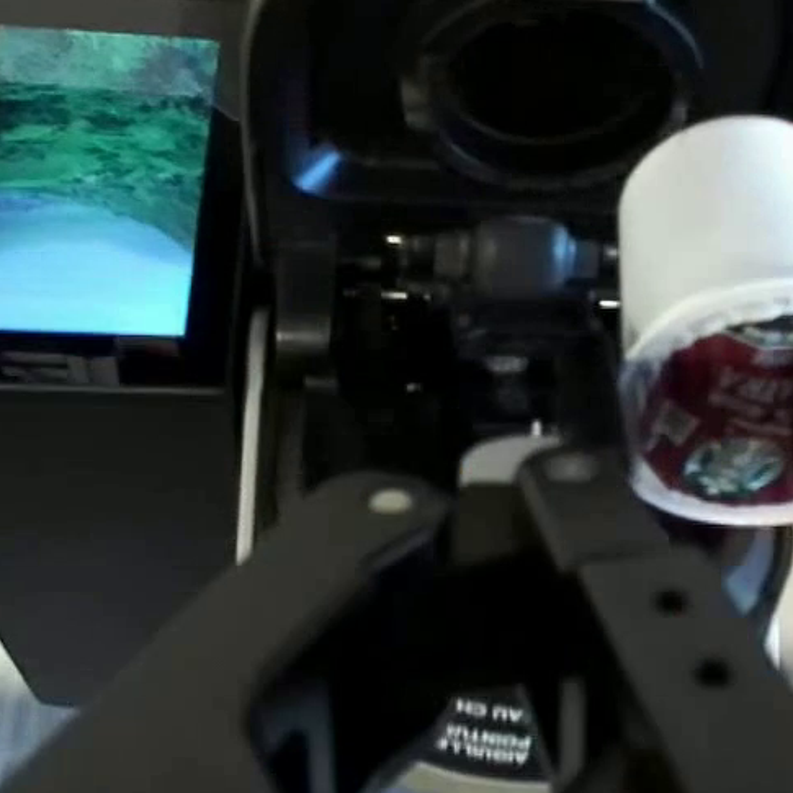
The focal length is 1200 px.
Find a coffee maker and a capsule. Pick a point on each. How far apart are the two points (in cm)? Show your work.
Coffee maker: at (546, 66), depth: about 23.9 cm
Capsule: at (757, 314), depth: about 15.7 cm
Offset in the image plane: about 5.5 cm
Depth offset = 23.9 - 15.7 = 8.2 cm
Distance = sqrt(offset in the image plane^2 + depth offset^2) = sqrt(5.5^2 + 8.2^2) = 9.9 cm
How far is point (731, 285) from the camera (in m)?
0.155
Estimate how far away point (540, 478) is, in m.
0.125
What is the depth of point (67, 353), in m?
0.260
